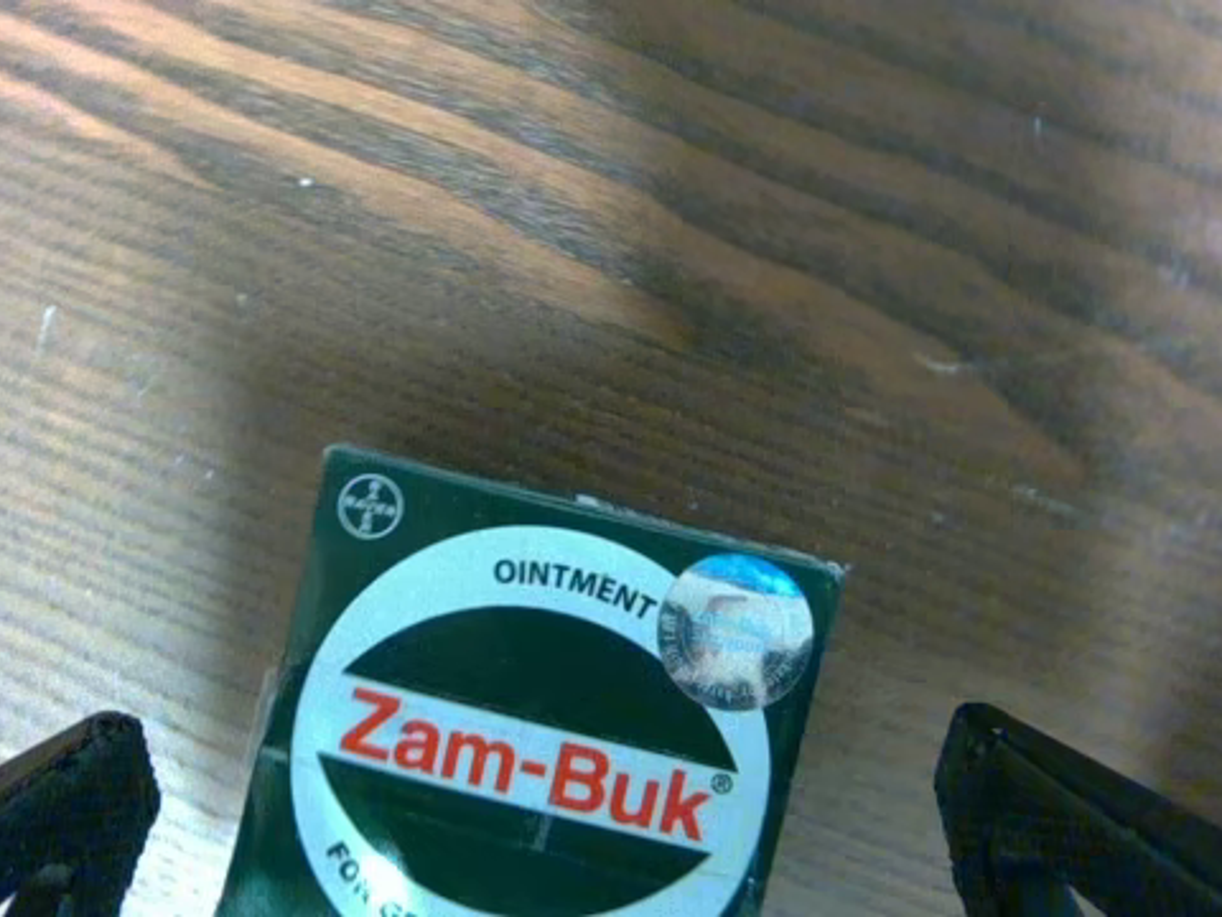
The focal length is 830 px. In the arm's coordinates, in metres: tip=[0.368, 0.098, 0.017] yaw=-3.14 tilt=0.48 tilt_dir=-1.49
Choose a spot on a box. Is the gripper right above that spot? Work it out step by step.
Box: at (546, 701)
Where the gripper would land: (518, 742)
Error right in the image ≈ 0.003 m
Error up in the image ≈ 0.005 m
Image right, in the arm's axes = (cos(yaw), sin(yaw)) = (cos(-3.14), sin(-3.14)) = (-1.000, -0.002)
Image up, in the arm's axes = (-sin(yaw), cos(yaw)) = (0.002, -1.000)
Move = error right × image right + error up × image up = 0.003 × (-1.000, -0.002) + 0.005 × (0.002, -1.000) = (-0.003, -0.005) m
Target = tip + move = (0.368, 0.098) + (-0.003, -0.005) = (0.365, 0.093) m
Length of the move = √((-0.003)² + (-0.005)²) = 0.006 m
Lined up (within 0.02 m)? 0.006 < 0.02, so yes
